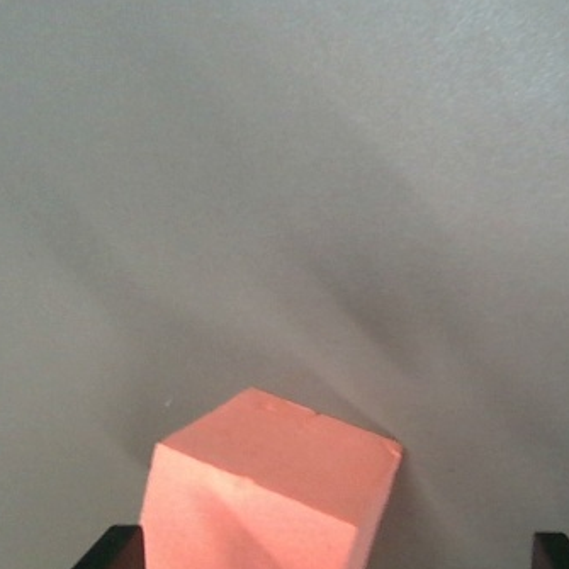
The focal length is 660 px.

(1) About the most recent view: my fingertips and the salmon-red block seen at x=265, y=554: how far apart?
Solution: About 2.5 centimetres.
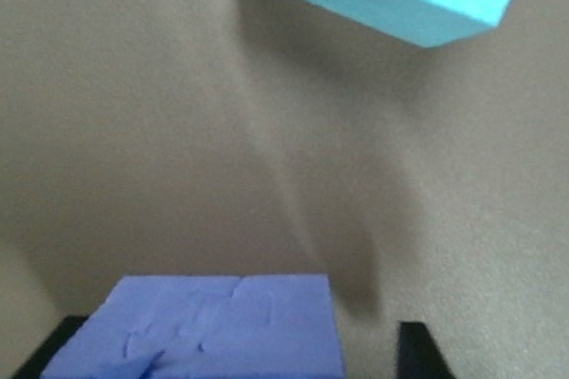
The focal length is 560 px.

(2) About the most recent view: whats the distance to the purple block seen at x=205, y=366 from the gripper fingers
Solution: About 5.6 centimetres.
